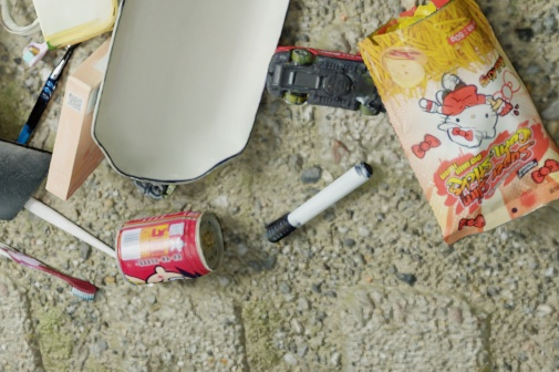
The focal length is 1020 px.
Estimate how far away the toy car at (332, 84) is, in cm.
92.4
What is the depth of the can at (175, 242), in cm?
102.3
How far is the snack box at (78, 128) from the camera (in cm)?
97.4
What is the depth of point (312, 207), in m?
0.97
